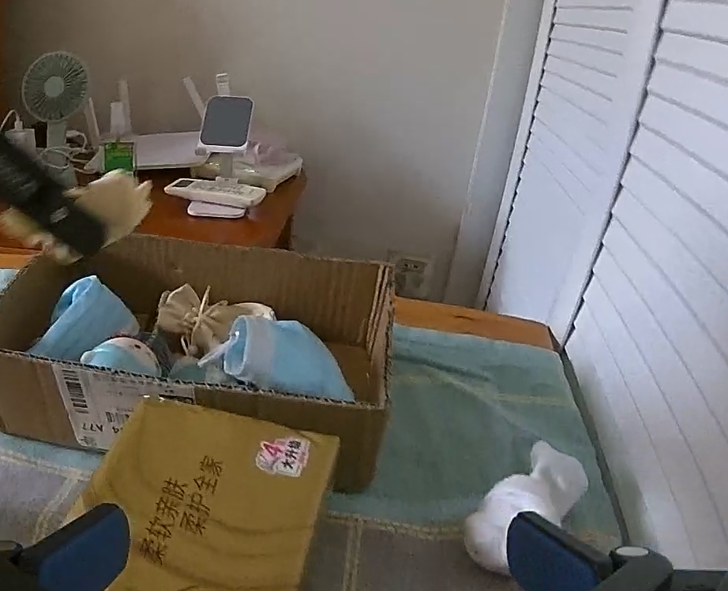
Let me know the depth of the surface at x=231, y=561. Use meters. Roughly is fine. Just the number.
0.19
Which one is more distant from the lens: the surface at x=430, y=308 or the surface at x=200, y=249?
surface at x=430, y=308
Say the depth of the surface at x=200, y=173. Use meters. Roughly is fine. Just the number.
0.85
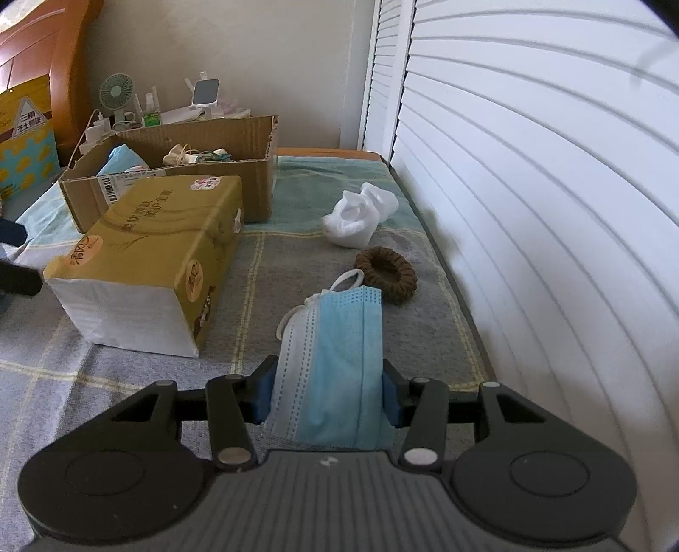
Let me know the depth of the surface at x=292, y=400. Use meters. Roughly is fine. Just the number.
0.12
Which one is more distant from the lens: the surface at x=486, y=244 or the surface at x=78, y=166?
surface at x=78, y=166
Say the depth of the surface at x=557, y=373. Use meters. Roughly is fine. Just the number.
0.13
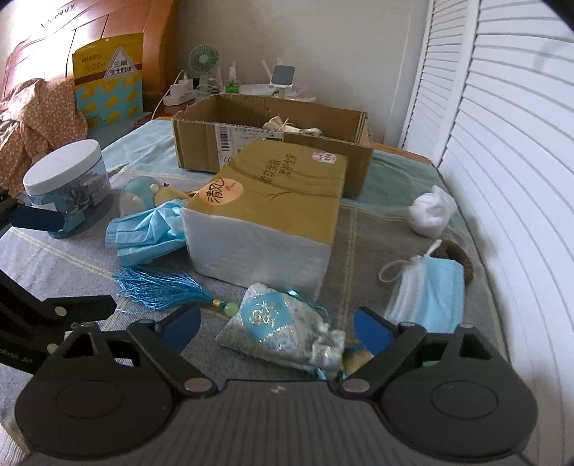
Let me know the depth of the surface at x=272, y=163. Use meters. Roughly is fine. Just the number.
0.21
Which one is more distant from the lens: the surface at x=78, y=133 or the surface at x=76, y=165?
surface at x=78, y=133
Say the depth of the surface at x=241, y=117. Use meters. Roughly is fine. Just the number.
0.38
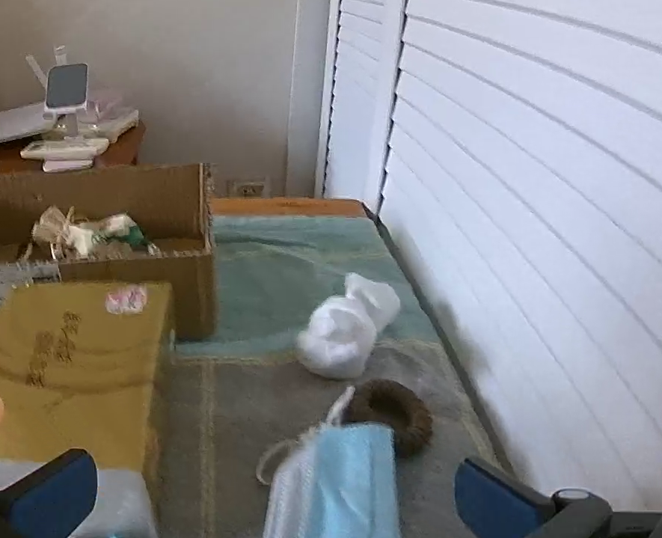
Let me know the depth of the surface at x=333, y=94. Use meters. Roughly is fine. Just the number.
0.95
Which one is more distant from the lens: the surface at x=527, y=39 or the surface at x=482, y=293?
surface at x=482, y=293
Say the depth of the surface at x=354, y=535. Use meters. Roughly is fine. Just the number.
0.20
